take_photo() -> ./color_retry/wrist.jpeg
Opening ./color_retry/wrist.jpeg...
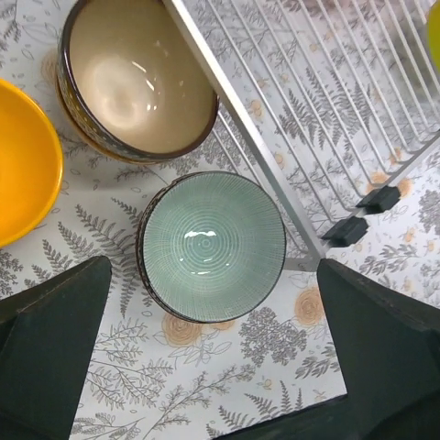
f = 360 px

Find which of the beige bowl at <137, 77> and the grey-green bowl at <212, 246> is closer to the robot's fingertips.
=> the grey-green bowl
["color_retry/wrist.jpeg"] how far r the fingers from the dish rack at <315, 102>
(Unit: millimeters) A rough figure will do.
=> 317 mm
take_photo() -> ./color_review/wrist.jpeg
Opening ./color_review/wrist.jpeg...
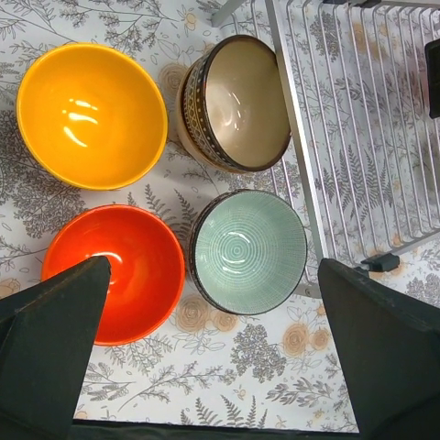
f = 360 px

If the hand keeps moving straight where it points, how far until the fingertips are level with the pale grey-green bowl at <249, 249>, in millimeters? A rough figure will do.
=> 122 mm
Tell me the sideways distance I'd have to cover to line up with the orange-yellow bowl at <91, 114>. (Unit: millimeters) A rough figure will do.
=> 105 mm left
